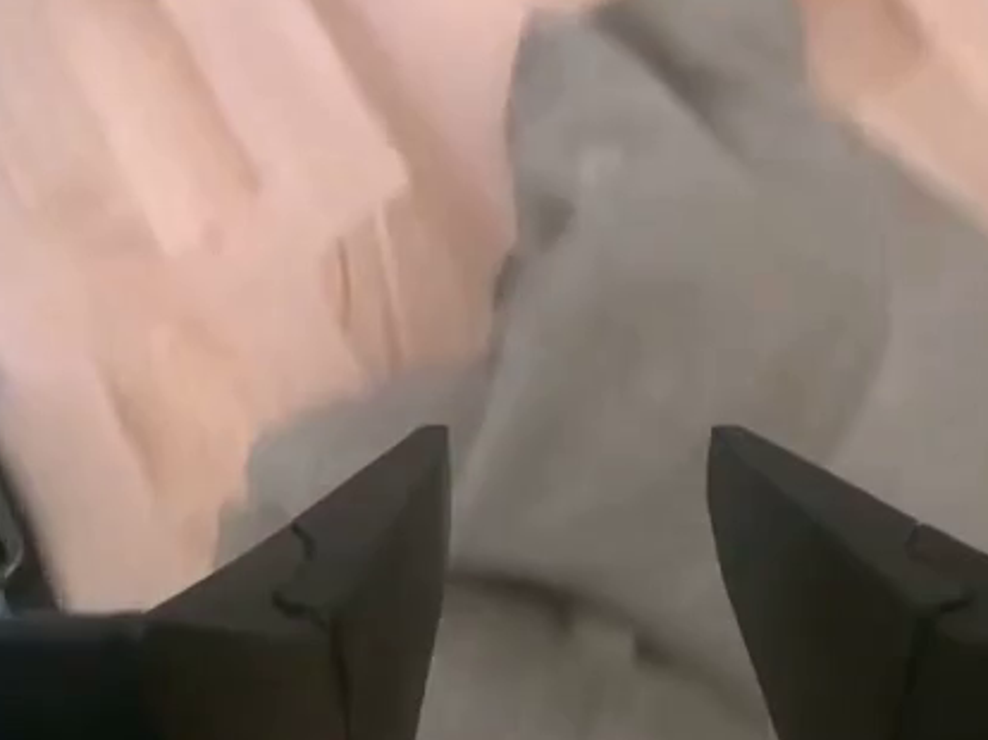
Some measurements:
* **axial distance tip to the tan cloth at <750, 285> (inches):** 2.2
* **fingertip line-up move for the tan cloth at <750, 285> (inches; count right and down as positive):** [1.5, -0.3]
